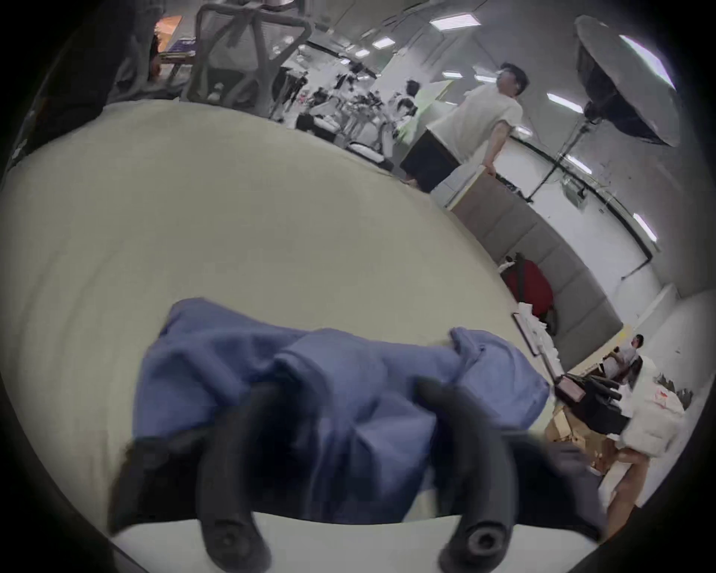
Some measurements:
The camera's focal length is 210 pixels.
Depth reading at the surface at (481, 213)? (in cm) Digits only.

102

Need the camera-distance difference: the surface at (308, 121) minus the surface at (356, 300). (in cm) Digits only.

233

Can you tell how far the surface at (507, 200) is from the camera? (in cm) Digits only.

88

The surface at (231, 167) is how far from the camera? (in cm) Digits only.

27

